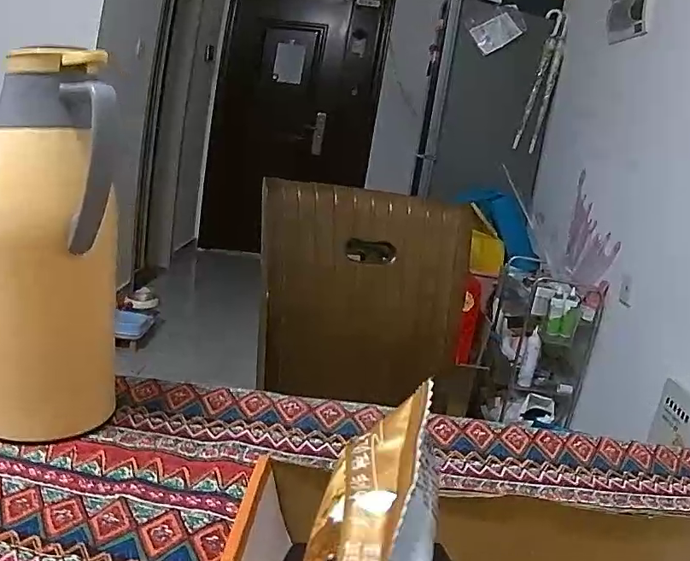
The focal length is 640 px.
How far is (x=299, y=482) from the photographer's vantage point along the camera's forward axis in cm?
36.6

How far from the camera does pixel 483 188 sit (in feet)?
9.694

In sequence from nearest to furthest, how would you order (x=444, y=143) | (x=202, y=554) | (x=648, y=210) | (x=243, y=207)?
1. (x=202, y=554)
2. (x=648, y=210)
3. (x=444, y=143)
4. (x=243, y=207)

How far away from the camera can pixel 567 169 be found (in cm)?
254.0

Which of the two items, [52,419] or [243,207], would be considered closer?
[52,419]

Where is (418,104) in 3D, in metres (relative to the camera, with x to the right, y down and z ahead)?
(0.529, -1.317, 4.597)

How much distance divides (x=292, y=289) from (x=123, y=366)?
5.425 ft

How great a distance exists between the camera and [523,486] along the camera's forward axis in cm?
51.2

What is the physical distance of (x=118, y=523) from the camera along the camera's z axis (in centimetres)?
37.7

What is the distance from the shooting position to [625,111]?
202.0 centimetres

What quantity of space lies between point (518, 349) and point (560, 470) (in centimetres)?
153.0

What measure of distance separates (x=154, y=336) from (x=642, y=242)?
2.128 m

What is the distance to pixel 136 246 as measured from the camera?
11.523ft

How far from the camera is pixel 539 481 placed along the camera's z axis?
0.526 metres

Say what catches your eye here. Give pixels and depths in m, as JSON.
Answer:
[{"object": "tall yellow thermos", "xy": [40, 258], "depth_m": 0.434}, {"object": "open cardboard box", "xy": [558, 528], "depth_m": 0.363}]

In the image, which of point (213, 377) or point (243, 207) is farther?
point (243, 207)

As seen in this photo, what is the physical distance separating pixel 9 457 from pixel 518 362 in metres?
1.826

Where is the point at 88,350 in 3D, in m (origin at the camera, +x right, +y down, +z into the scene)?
(-0.206, 0.050, 0.483)
